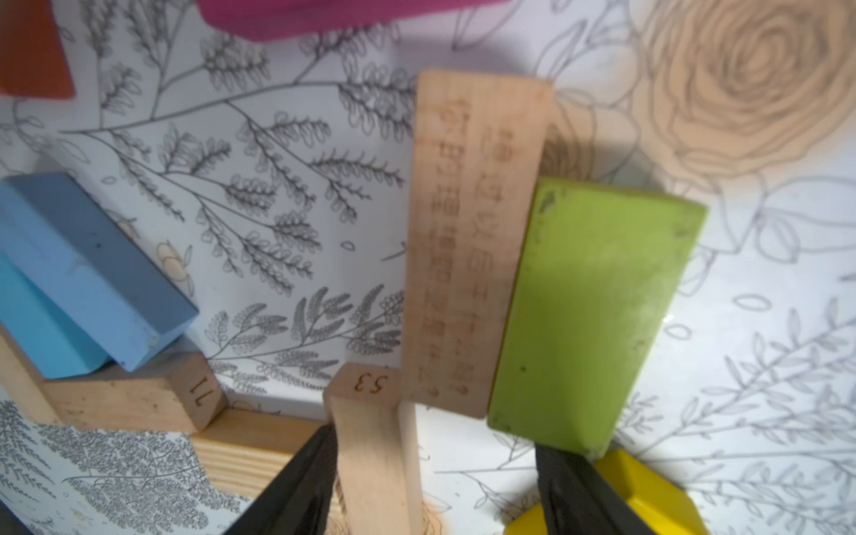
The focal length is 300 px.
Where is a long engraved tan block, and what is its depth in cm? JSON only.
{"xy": [467, 240], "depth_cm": 6.3}
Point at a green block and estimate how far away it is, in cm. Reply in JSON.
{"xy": [588, 314], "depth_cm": 6.2}
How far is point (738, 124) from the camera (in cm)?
5.8
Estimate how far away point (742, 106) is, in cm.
5.7
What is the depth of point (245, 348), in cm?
11.1
